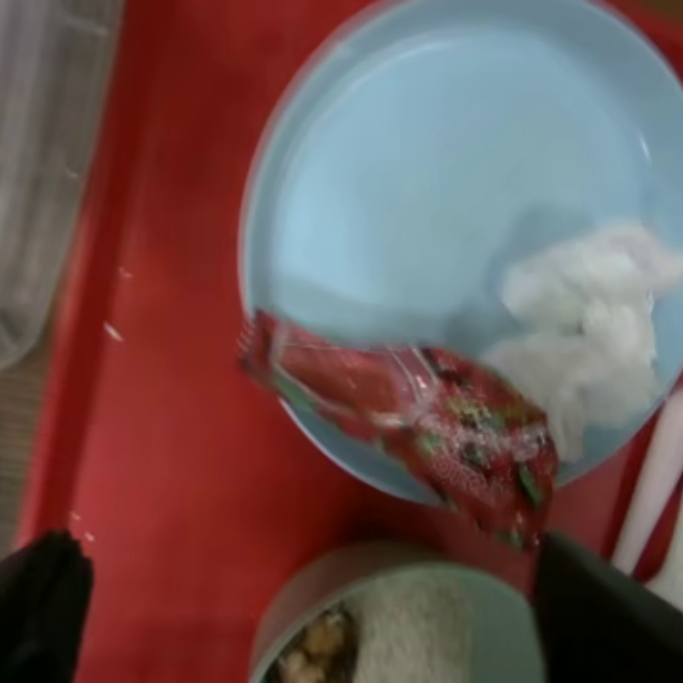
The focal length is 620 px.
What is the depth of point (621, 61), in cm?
22.1
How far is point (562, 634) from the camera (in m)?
0.084
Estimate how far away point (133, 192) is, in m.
0.208
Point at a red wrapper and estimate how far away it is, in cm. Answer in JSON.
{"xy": [408, 397], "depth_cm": 20.7}
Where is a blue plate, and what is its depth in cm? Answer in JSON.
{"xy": [475, 110], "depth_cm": 22.5}
